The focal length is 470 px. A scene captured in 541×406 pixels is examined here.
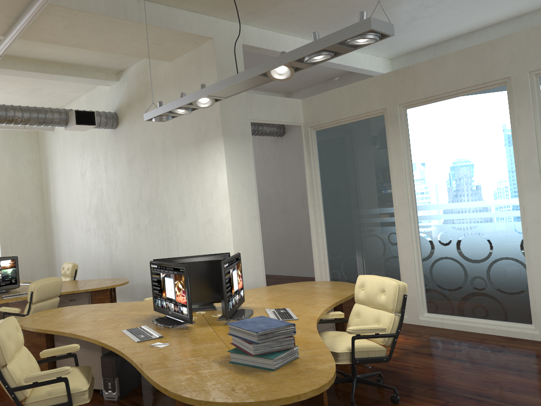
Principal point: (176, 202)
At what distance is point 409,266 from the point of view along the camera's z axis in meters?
6.27

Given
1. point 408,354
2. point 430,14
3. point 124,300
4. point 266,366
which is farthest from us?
point 124,300

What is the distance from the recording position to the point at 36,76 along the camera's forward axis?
26.1ft

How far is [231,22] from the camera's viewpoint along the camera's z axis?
673 centimetres

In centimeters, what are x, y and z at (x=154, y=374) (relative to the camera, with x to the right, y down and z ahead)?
(-14, 107, 294)

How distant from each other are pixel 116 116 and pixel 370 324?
6.04 m

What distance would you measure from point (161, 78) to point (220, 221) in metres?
2.59

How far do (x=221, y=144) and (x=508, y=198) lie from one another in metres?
3.47

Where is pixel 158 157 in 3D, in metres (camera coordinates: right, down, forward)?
(-0.31, -0.75, 7.76)

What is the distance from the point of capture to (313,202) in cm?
747

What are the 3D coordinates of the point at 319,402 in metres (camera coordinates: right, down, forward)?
(0.85, 1.18, 2.78)

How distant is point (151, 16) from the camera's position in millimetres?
5898

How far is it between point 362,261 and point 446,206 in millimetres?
1453

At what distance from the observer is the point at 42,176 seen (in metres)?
12.0

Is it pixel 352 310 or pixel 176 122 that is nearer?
pixel 352 310

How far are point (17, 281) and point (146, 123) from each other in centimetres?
336

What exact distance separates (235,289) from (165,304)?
675 mm

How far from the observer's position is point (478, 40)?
8.04 metres

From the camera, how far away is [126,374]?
4673mm

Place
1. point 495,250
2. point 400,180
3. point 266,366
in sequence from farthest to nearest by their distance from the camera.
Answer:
point 400,180
point 495,250
point 266,366

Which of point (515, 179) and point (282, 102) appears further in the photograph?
point (282, 102)

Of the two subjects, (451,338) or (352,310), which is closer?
(352,310)

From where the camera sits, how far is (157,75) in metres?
7.65
